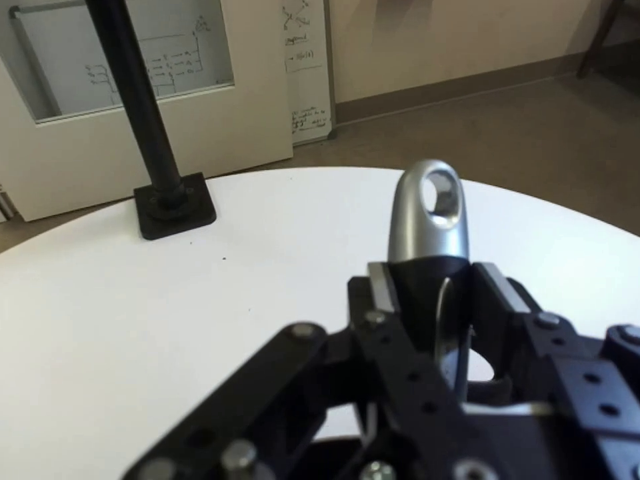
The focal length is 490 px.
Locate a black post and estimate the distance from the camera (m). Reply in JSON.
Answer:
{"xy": [143, 113], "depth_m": 0.467}

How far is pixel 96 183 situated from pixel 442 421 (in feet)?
5.962

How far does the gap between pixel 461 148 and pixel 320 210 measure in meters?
1.524

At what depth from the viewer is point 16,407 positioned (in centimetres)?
39.3

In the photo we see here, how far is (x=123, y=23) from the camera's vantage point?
0.412m

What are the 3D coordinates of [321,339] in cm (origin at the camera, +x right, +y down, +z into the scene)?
(0.0, 2.4, 11.8)

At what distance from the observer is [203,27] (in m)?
1.582

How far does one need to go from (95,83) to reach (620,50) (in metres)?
2.251

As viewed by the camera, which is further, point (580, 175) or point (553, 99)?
point (553, 99)

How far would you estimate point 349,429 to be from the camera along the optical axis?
361mm

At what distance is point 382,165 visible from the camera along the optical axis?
6.133 ft

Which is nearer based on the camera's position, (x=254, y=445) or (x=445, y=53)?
(x=254, y=445)

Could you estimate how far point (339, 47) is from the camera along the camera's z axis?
1.836 meters

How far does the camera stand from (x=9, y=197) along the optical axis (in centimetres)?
165.7

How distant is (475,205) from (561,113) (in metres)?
1.812

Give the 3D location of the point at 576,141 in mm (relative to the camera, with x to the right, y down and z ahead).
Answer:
(1010, -390, 1892)

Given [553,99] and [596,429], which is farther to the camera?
[553,99]

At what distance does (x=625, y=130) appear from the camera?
1.921 metres
